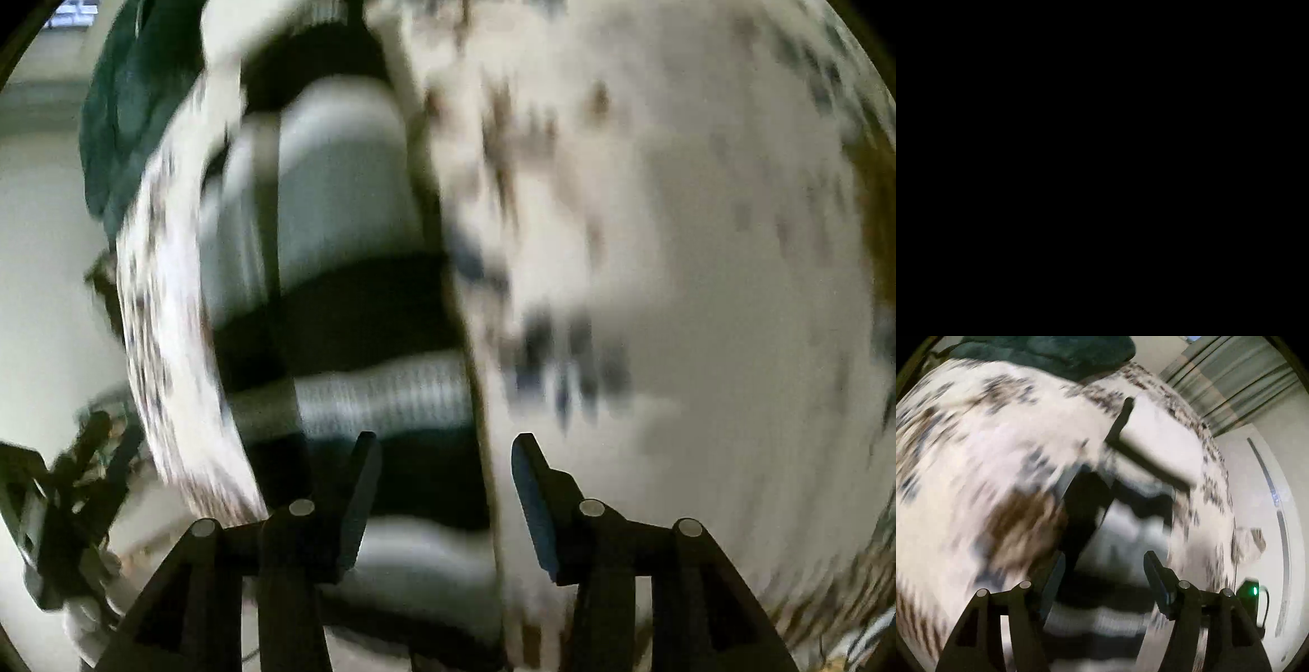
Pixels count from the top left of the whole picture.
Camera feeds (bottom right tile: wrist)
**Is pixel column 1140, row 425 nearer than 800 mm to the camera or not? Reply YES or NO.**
YES

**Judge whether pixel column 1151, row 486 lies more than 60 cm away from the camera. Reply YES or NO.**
NO

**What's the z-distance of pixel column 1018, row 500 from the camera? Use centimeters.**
22.4 cm

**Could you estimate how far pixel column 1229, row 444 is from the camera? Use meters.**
1.015 m

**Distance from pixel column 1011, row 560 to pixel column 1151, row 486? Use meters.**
0.351 m

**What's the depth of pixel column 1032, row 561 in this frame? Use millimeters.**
208 mm

